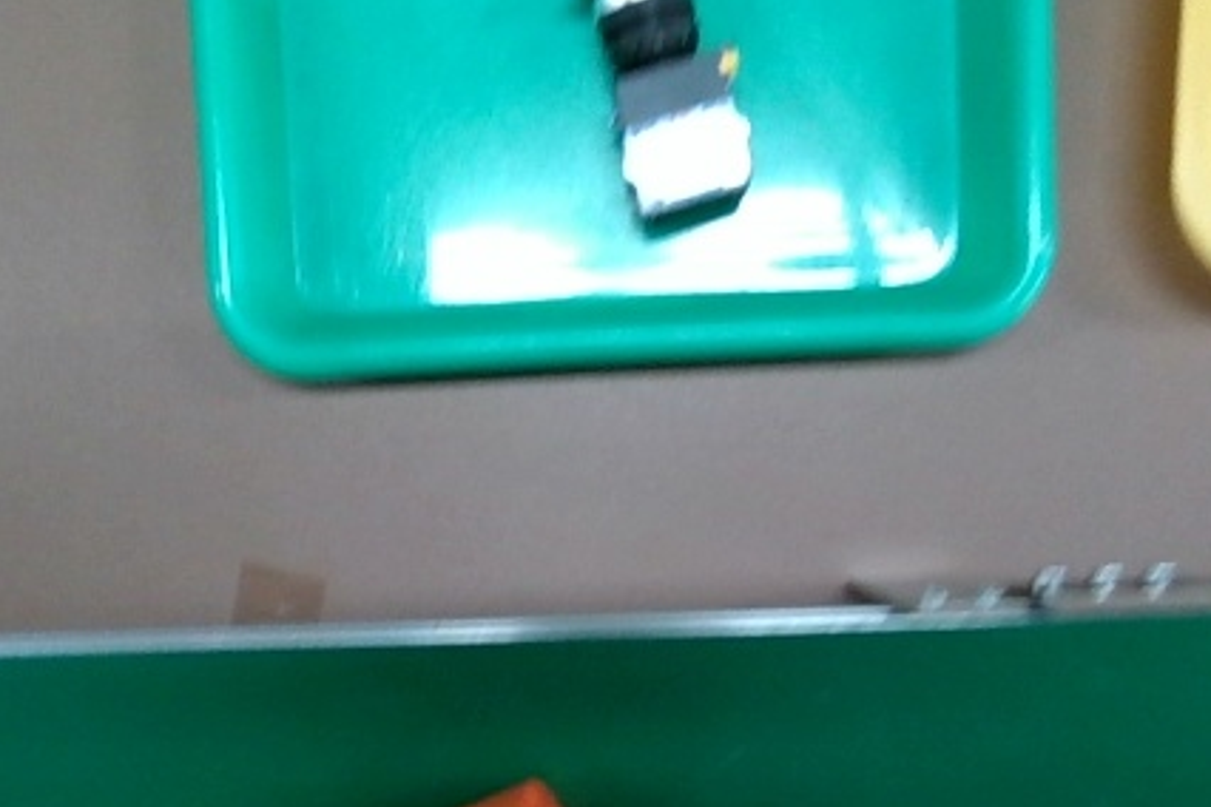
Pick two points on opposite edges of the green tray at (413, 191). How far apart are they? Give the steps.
Physical size ~ 24.9 cm
Opposite edges: (203, 119), (1050, 110)
Apparent size = sqrt((1050 - 203)**2 + (119 - 110)**2) = 847 px
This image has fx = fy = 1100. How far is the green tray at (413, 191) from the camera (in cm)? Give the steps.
Depth = focal length * physical size / apparent size = 1100 * 24.9 / 847 = 32.3 cm
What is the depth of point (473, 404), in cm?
35.7
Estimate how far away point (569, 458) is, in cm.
35.7
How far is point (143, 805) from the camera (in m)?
0.302
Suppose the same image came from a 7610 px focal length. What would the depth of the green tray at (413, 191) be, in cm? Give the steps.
Depth = focal length * physical size / apparent size = 7610 * 24.9 / 847 = 223.7 cm
